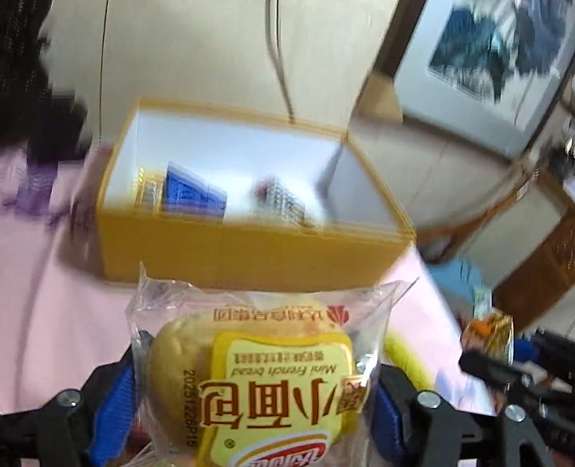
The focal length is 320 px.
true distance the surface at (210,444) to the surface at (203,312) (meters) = 0.041
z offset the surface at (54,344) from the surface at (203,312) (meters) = 0.143
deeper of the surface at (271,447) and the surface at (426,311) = surface at (426,311)
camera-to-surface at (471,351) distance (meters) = 0.173
